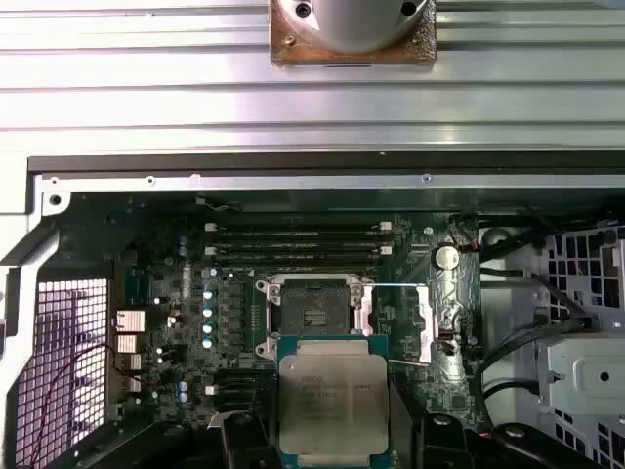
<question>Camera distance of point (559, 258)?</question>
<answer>325 millimeters</answer>
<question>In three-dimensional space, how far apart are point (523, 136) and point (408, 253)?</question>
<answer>160 millimeters</answer>
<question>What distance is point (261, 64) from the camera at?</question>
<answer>371 millimeters</answer>
